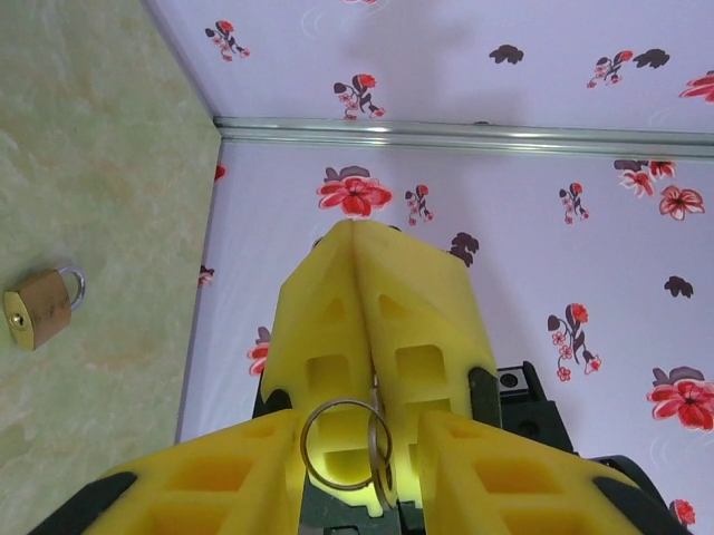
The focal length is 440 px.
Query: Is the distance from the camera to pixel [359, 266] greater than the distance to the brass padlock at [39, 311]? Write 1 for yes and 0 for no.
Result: 0
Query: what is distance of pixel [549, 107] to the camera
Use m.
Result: around 0.643 metres
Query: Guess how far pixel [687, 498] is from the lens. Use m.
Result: around 0.597 metres
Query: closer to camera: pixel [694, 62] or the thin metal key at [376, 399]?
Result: the thin metal key at [376, 399]
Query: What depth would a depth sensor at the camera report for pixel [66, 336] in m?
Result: around 0.363 metres
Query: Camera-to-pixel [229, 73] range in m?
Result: around 0.605 metres
